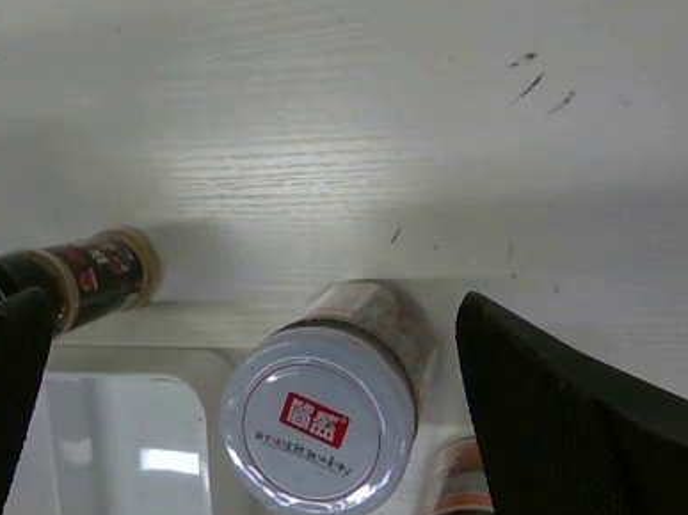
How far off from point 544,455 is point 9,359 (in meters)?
0.092

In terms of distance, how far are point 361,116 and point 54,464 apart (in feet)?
0.773

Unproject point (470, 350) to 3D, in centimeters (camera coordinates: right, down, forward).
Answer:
(2.4, 1.8, 14.1)

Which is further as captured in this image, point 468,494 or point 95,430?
point 95,430

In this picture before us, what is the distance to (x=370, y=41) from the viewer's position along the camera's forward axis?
290 mm

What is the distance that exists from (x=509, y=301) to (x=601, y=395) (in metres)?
0.203

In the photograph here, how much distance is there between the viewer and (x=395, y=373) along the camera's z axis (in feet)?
0.713

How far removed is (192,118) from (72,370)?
127 millimetres

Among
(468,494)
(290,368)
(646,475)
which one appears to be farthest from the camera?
(468,494)

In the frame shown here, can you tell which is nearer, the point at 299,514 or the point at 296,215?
the point at 299,514

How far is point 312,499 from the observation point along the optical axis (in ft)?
0.727

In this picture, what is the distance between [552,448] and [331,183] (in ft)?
0.700

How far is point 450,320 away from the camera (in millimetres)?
300

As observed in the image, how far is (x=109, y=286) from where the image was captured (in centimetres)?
28.7

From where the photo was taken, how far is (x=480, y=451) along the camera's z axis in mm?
135

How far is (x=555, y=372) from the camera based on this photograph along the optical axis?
0.102 metres

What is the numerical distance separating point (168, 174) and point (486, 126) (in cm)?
14.4

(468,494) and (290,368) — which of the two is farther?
(468,494)

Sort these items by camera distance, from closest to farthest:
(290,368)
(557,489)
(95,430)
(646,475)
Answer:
(646,475) < (557,489) < (290,368) < (95,430)

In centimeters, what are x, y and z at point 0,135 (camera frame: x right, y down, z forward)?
(-17.5, -6.2, 33.7)

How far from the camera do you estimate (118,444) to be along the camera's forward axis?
1.119 ft

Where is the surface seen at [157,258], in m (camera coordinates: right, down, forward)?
(-0.089, 0.000, 0.326)

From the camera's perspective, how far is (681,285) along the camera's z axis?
10.93 inches
